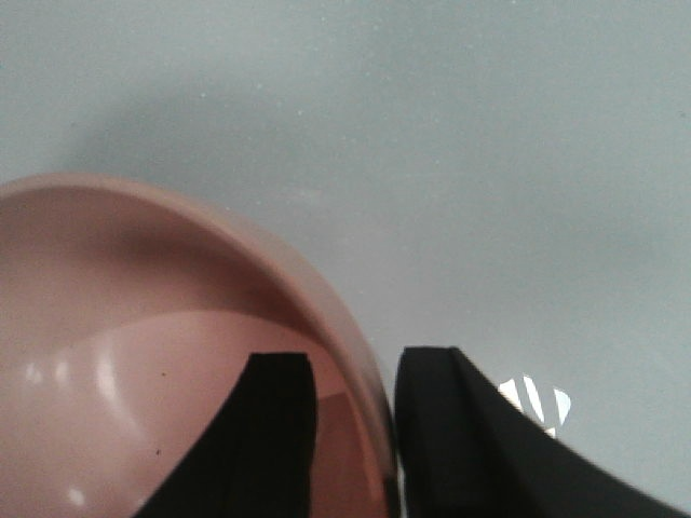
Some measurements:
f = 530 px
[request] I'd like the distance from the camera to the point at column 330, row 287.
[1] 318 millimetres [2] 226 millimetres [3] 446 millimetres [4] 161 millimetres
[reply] [4] 161 millimetres
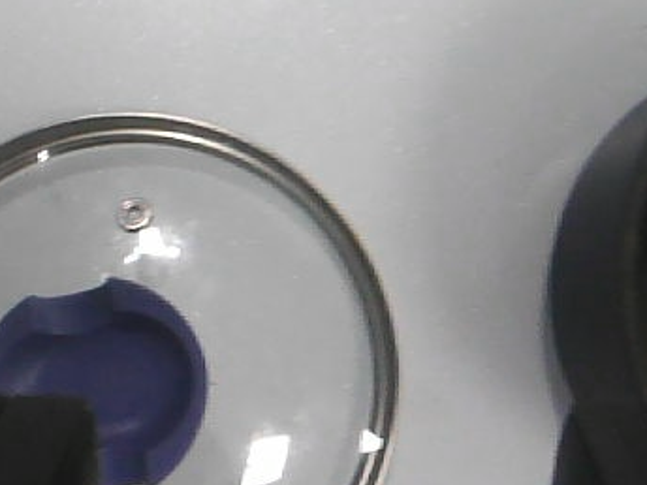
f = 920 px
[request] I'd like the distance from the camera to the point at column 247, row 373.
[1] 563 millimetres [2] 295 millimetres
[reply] [2] 295 millimetres
